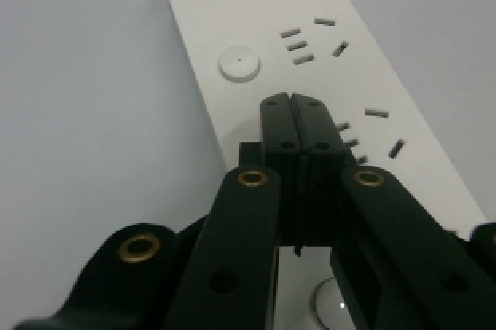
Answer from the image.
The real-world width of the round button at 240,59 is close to 1.4 centimeters.
